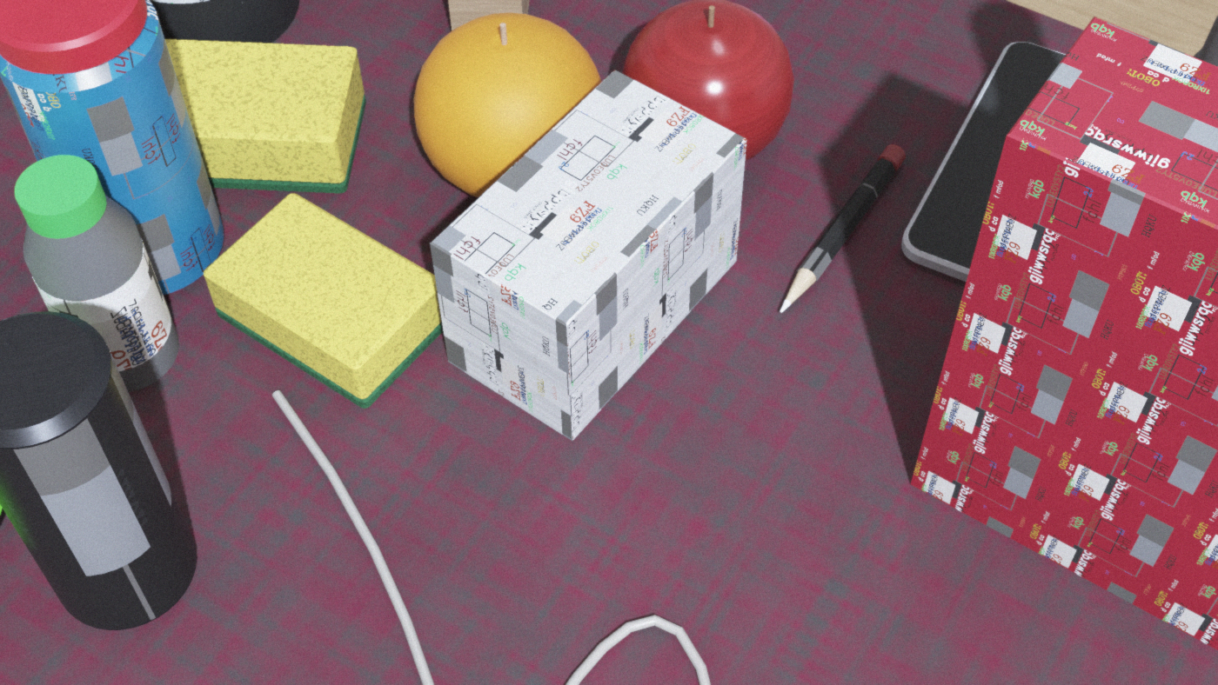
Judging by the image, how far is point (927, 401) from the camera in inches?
25.81

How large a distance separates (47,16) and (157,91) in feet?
0.162

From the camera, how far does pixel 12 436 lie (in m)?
0.491

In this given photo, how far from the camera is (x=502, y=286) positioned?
593 mm

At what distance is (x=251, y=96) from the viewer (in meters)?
0.712

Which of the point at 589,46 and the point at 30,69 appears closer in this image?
the point at 30,69

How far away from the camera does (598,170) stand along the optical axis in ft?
2.056

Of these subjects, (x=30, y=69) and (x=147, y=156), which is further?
(x=147, y=156)

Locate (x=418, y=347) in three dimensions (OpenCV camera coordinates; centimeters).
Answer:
(-8.0, 0.2, 66.7)

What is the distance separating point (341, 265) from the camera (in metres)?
0.661

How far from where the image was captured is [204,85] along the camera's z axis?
0.717m

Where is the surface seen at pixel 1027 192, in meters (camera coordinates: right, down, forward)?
(0.127, -0.045, 0.482)

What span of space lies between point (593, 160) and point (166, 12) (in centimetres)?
24.8

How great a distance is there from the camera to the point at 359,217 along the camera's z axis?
717 millimetres

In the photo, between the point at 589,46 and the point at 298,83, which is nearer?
the point at 298,83

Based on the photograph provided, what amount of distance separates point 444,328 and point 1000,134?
27.6 cm

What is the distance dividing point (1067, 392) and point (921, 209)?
0.186 metres
